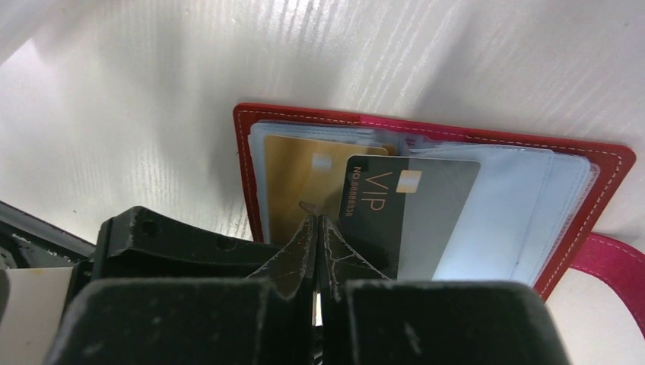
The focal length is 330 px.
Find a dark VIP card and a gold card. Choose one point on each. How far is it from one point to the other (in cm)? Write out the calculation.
Dark VIP card: pixel (406, 193), depth ≈ 13.4 cm
Gold card: pixel (305, 161), depth ≈ 14.6 cm
Offset in the image plane ≈ 4.4 cm
Depth offset = 14.6 − 13.4 = 1.2 cm
Distance = √(offset in the image plane² + depth offset²) = √(4.4² + 1.2²) = 4.6 cm
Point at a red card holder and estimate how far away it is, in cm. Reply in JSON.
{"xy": [610, 156], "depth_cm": 11.9}
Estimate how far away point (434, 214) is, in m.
0.140
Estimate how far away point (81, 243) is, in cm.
27.1
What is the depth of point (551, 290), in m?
0.159
